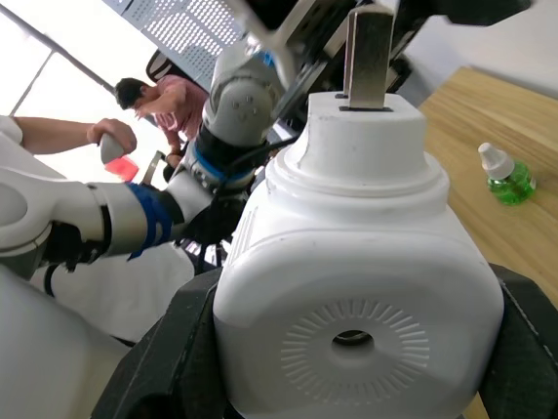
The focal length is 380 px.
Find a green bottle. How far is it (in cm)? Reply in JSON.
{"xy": [510, 180], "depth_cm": 40.5}
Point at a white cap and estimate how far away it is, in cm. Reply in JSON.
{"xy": [498, 163], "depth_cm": 39.8}
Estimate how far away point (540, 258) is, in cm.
36.3
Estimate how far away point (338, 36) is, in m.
0.184
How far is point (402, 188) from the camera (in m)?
0.068
